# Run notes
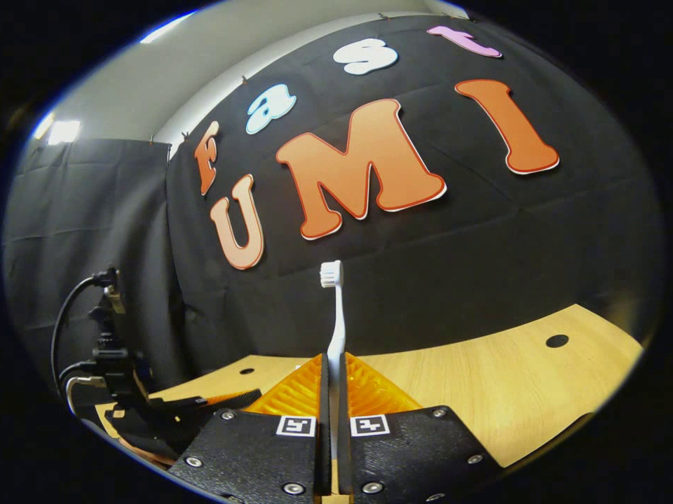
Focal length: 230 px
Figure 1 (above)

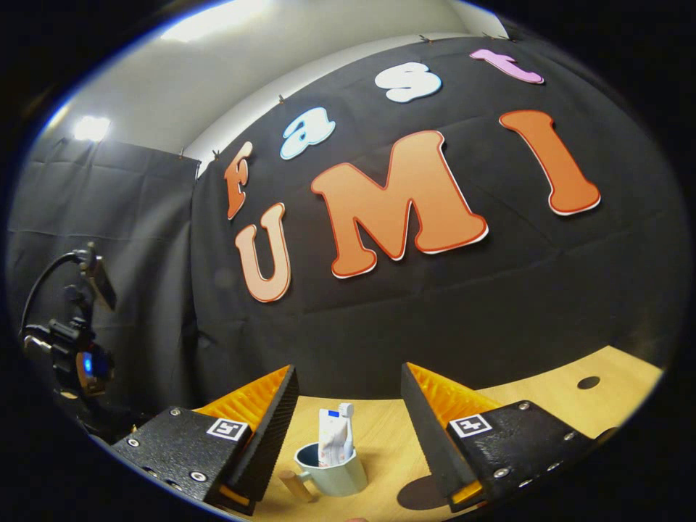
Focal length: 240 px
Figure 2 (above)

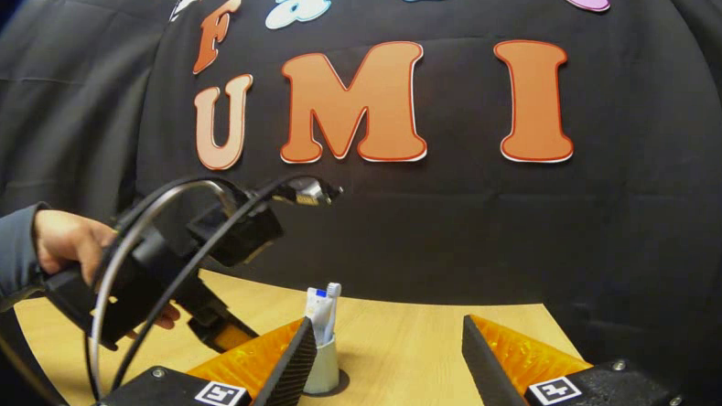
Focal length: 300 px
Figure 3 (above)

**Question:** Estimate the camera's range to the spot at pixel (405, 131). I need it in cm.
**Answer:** 56.6 cm

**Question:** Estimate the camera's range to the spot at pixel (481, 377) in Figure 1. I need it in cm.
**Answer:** 24.2 cm

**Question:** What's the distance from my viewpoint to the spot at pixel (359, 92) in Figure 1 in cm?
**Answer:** 42.3 cm

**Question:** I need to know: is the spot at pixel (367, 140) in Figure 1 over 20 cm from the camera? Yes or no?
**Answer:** Yes

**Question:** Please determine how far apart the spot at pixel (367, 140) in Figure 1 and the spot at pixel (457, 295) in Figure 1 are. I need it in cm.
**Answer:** 41.1 cm

